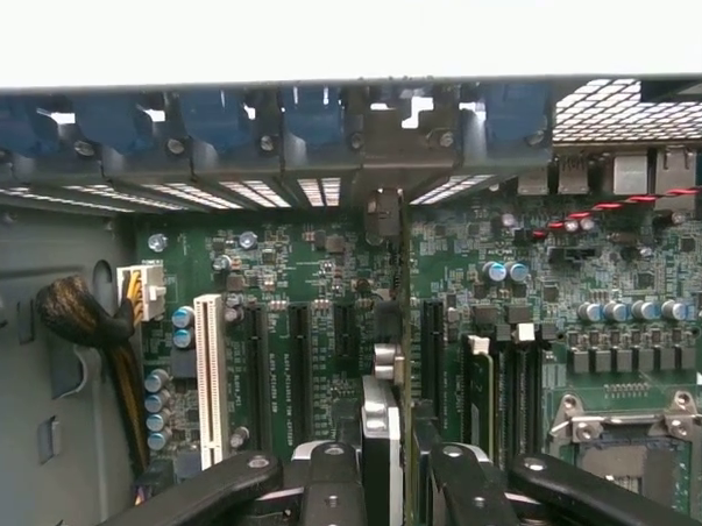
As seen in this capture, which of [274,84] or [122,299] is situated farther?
[122,299]

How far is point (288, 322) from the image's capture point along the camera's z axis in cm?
21.4

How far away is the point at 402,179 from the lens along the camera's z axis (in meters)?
0.122

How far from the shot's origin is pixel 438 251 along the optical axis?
215 mm

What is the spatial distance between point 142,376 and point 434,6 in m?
0.203

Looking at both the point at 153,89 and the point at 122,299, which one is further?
the point at 122,299

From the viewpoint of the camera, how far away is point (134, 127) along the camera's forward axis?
92 mm

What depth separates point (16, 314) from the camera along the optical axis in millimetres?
141

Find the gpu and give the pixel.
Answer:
[397,338]

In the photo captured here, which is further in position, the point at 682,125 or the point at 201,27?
the point at 682,125

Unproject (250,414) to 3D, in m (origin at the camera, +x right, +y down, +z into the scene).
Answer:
(-0.047, 0.072, 0.214)

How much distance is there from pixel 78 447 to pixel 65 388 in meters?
0.026

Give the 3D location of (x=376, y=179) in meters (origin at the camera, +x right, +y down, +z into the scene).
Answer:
(0.007, -0.022, 0.122)

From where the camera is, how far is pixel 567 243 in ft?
0.709

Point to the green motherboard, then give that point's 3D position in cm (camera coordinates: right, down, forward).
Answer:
(327, 255), at (-1.1, -0.3, 21.4)

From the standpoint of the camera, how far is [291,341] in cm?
21.0

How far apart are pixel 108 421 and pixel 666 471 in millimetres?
261

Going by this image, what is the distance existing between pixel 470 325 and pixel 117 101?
175 mm

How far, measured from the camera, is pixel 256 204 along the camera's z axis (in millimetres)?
182
